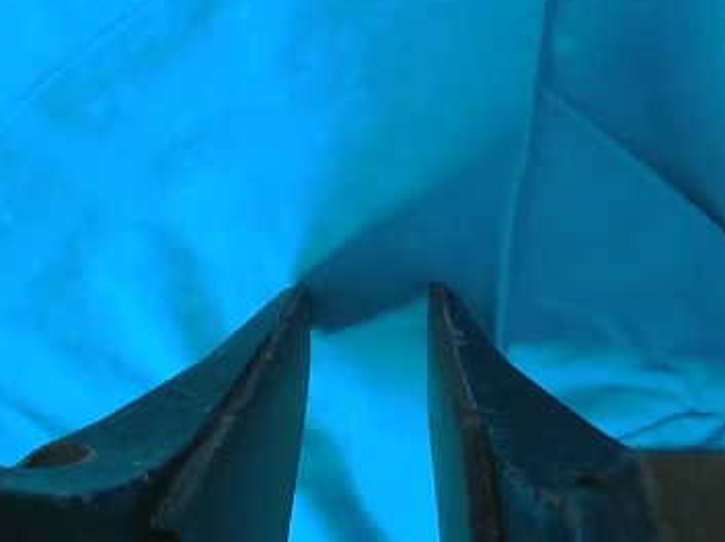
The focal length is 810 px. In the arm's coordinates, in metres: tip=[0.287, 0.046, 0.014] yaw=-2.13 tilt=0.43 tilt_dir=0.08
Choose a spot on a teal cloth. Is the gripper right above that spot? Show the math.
Teal cloth: at (134, 29)
Where the gripper would land: (366, 311)
Gap right in the image: about -0.042 m
Gap up in the image: about 0.049 m
Image right, in the arm's axes = (cos(yaw), sin(yaw)) = (cos(-2.13), sin(-2.13)) = (-0.531, -0.848)
Image up, in the arm's axes = (-sin(yaw), cos(yaw)) = (0.848, -0.531)
Move = gap right * image right + gap up * image up = -0.042 * (-0.531, -0.848) + 0.049 * (0.848, -0.531) = (0.064, 0.010) m
New position = tip + move = (0.287, 0.046) + (0.064, 0.010) = (0.351, 0.056) m
Distance to move = sqrt(0.064^2 + 0.010^2) = 0.065 m
Lined up (within 0.02 m)? 0.065 >= 0.02, so no
